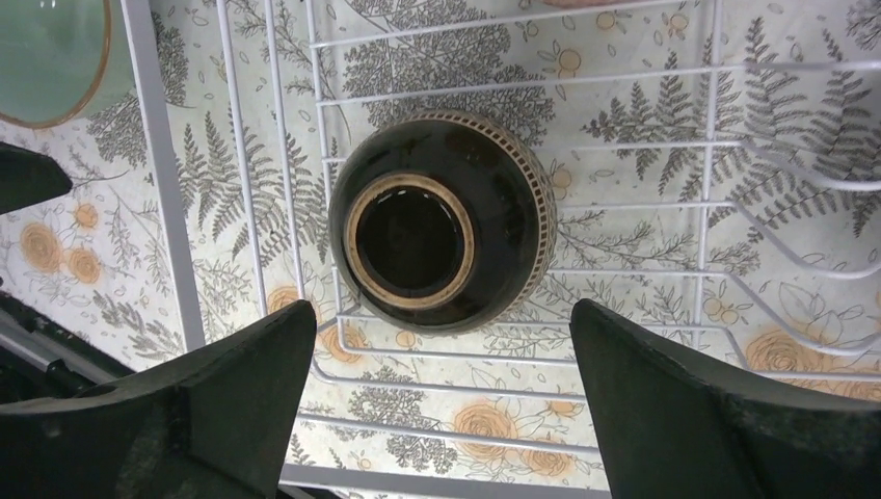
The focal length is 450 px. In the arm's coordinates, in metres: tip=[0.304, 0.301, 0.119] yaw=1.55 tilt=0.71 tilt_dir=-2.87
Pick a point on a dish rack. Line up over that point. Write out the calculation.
Dish rack: pixel (298, 475)
Going straight down, the gripper lands at: (459, 288)
Gap right in the picture ~ -0.061 m
Gap up in the picture ~ -0.075 m
Picture right, in the arm's axes = (cos(yaw), sin(yaw)) = (cos(1.55), sin(1.55)) = (0.021, 1.000)
Picture up, in the arm's axes = (-sin(yaw), cos(yaw)) = (-1.000, 0.021)
Move = gap right * picture right + gap up * picture up = -0.061 * (0.021, 1.000) + (-0.075) * (-1.000, 0.021) = (0.074, -0.063) m
Goal = tip + move = (0.304, 0.301) + (0.074, -0.063) = (0.378, 0.238) m
Length of the move = sqrt(0.074**2 + (-0.063)**2) = 0.097 m
Already lined up (within 0.02 m)? 0.097 >= 0.02, so no
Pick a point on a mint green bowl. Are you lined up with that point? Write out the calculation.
Mint green bowl: pixel (65, 61)
Going straight down, the gripper lands at: (459, 288)
Gap right in the picture ~ -0.223 m
Gap up in the picture ~ 0.103 m
Picture right, in the arm's axes = (cos(yaw), sin(yaw)) = (cos(1.55), sin(1.55)) = (0.021, 1.000)
Picture up, in the arm's axes = (-sin(yaw), cos(yaw)) = (-1.000, 0.021)
Move = gap right * picture right + gap up * picture up = -0.223 * (0.021, 1.000) + 0.103 * (-1.000, 0.021) = (-0.108, -0.221) m
Goal = tip + move = (0.304, 0.301) + (-0.108, -0.221) = (0.196, 0.080) m
Length of the move = sqrt((-0.108)**2 + (-0.221)**2) = 0.246 m
Lined up (within 0.02 m)? 0.246 >= 0.02, so no
